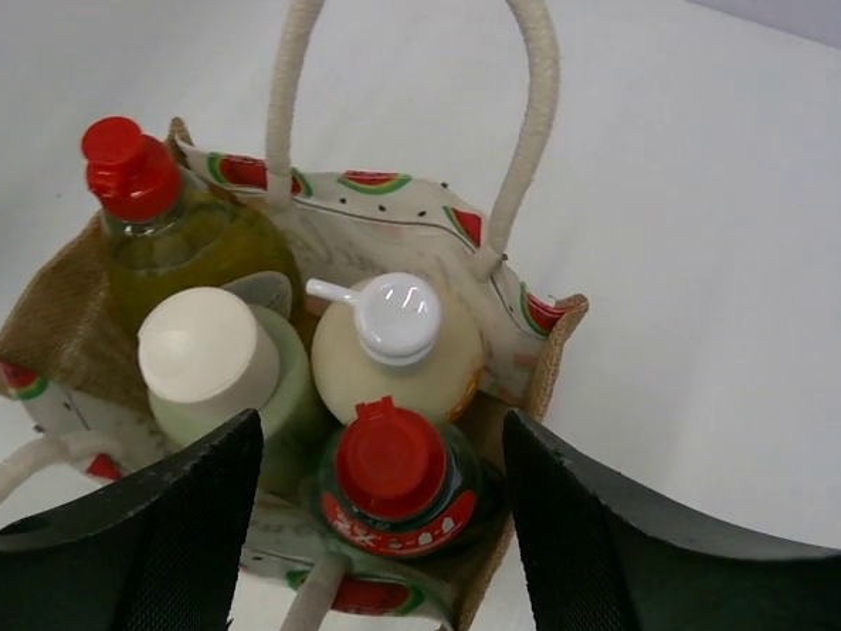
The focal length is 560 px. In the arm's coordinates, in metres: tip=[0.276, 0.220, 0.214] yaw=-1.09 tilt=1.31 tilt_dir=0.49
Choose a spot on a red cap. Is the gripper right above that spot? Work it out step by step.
Red cap: at (392, 468)
Spot straight below the gripper: (380, 420)
Error right in the picture ≈ 0.004 m
Error up in the picture ≈ -0.014 m
Picture right, in the arm's axes = (cos(yaw), sin(yaw)) = (cos(-1.09), sin(-1.09)) = (0.462, -0.887)
Picture up, in the arm's axes = (-sin(yaw), cos(yaw)) = (0.887, 0.462)
Move = error right × picture right + error up × picture up = 0.004 × (0.462, -0.887) + (-0.014) × (0.887, 0.462) = (-0.011, -0.010) m
New position = tip + move = (0.276, 0.220) + (-0.011, -0.010) = (0.265, 0.210) m
Distance to move = √((-0.011)² + (-0.010)²) = 0.015 m
Lined up (within 0.02 m)? 0.015 < 0.02, so yes
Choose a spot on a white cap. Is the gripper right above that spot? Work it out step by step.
White cap: at (397, 341)
Spot straight below the gripper: (380, 420)
Error right in the picture ≈ 0.005 m
Error up in the picture ≈ 0.037 m
Picture right, in the arm's axes = (cos(yaw), sin(yaw)) = (cos(-1.09), sin(-1.09)) = (0.462, -0.887)
Picture up, in the arm's axes = (-sin(yaw), cos(yaw)) = (0.887, 0.462)
Move = error right × picture right + error up × picture up = 0.005 × (0.462, -0.887) + 0.037 × (0.887, 0.462) = (0.035, 0.013) m
New position = tip + move = (0.276, 0.220) + (0.035, 0.013) = (0.311, 0.233) m
Distance to move = √(0.035² + 0.013²) = 0.037 m
Lined up (within 0.02 m)? 0.037 ≥ 0.02, so no
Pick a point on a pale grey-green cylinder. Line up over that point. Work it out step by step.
Pale grey-green cylinder: at (207, 348)
Spot straight below the gripper: (380, 420)
Error right in the picture ≈ -0.066 m
Error up in the picture ≈ 0.040 m
Picture right, in the arm's axes = (cos(yaw), sin(yaw)) = (cos(-1.09), sin(-1.09)) = (0.462, -0.887)
Picture up, in the arm's axes = (-sin(yaw), cos(yaw)) = (0.887, 0.462)
Move = error right × picture right + error up × picture up = -0.066 × (0.462, -0.887) + 0.040 × (0.887, 0.462) = (0.005, 0.077) m
New position = tip + move = (0.276, 0.220) + (0.005, 0.077) = (0.281, 0.297) m
Distance to move = √(0.005² + 0.077²) = 0.077 m
Lined up already (within 0.02 m)? 0.077 ≥ 0.02, so no
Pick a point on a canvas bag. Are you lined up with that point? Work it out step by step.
Canvas bag: at (65, 309)
Spot straight below the gripper: (380, 420)
Error right in the picture ≈ -0.134 m
Error up in the picture ≈ 0.064 m
Picture right, in the arm's axes = (cos(yaw), sin(yaw)) = (cos(-1.09), sin(-1.09)) = (0.462, -0.887)
Picture up, in the arm's axes = (-sin(yaw), cos(yaw)) = (0.887, 0.462)
Move = error right × picture right + error up × picture up = -0.134 × (0.462, -0.887) + 0.064 × (0.887, 0.462) = (-0.005, 0.148) m
New position = tip + move = (0.276, 0.220) + (-0.005, 0.148) = (0.271, 0.368) m
Distance to move = √((-0.005)² + 0.148²) = 0.148 m
Lined up (within 0.02 m)? 0.148 ≥ 0.02, so no
